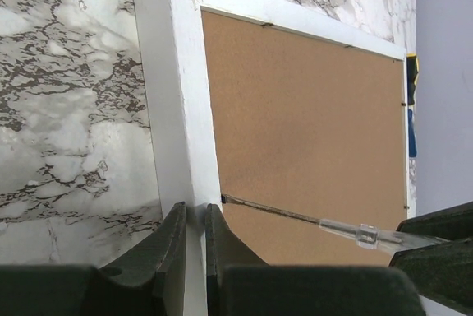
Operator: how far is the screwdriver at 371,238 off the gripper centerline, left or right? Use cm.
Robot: 7.0 cm to the right or so.
